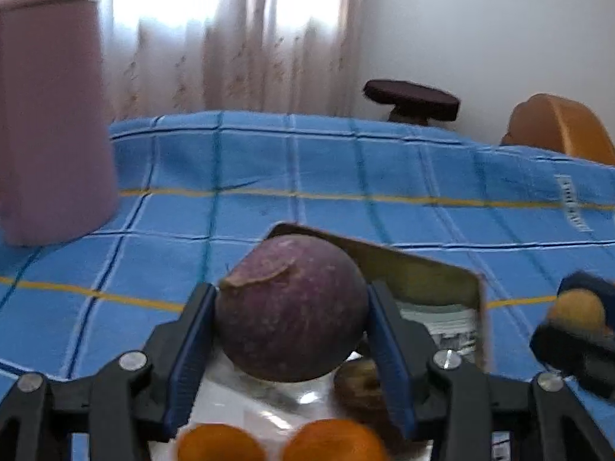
If columns are counted from the image's left edge, is the small dark fruit at x=359, y=386's column number minus the tall pink jug at x=27, y=120's negative or positive?
A) positive
B) negative
A
Would pushing the small dark fruit at x=359, y=386 toward the tall pink jug at x=27, y=120 send it rightward in this image?
A) yes
B) no
B
Pulled directly away from the camera, would the round purple fruit at x=292, y=306 lead the way ahead of the tall pink jug at x=27, y=120?
A) no
B) yes
A
